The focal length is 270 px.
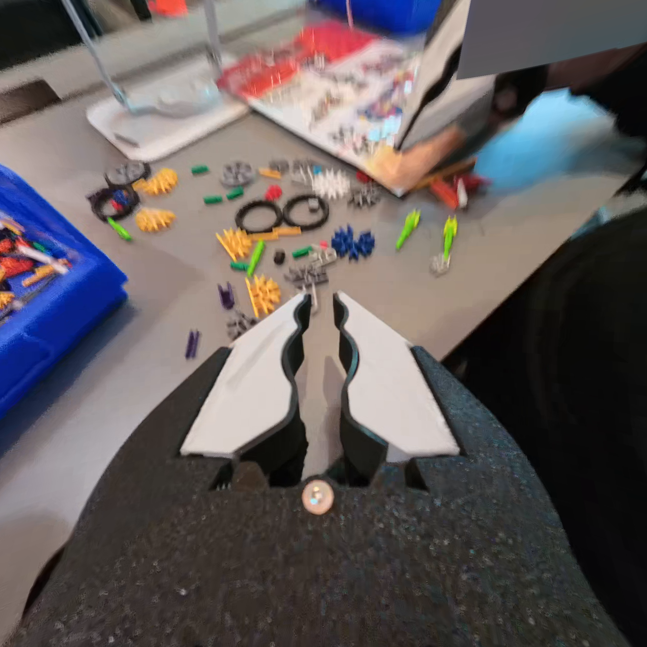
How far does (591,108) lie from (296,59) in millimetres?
375

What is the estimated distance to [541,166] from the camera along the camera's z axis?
0.892 feet

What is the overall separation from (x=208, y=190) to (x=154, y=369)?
0.629 ft

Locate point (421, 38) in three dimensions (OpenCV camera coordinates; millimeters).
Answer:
(148, -432, 412)

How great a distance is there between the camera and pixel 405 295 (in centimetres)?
21.4

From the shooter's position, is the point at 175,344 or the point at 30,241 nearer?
the point at 175,344

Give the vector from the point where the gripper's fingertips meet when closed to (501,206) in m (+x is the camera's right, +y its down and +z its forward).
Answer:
(0.165, -0.093, 0.099)

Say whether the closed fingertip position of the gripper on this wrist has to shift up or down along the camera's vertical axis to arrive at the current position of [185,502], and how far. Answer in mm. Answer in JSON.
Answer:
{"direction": "down", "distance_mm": 51}

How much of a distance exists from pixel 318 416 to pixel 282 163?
0.853 ft

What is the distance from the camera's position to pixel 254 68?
38.0 cm

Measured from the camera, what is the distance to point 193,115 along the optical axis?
1.122 feet

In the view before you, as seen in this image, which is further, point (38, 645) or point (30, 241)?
point (30, 241)

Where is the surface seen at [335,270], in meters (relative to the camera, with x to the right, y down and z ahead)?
(0.010, -0.045, 0.228)

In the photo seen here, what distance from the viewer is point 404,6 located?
390 mm

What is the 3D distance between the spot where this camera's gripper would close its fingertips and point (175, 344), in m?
0.128

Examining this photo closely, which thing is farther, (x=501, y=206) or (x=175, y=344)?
(x=501, y=206)

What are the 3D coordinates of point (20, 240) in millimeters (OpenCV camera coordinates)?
(-274, -75, 245)

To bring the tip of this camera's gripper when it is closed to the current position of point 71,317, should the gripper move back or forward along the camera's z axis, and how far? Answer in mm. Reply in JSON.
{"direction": "forward", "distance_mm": 26}

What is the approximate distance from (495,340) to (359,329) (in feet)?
0.603

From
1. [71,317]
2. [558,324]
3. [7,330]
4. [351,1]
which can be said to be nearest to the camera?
[7,330]

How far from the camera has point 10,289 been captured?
0.763ft

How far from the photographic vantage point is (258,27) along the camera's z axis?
1.522 feet

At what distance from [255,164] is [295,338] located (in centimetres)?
27.4

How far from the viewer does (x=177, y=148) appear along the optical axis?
313 mm

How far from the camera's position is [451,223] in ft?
0.774

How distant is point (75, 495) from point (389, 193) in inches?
13.07

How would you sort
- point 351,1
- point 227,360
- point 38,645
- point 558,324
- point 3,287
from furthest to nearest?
1. point 351,1
2. point 3,287
3. point 558,324
4. point 227,360
5. point 38,645
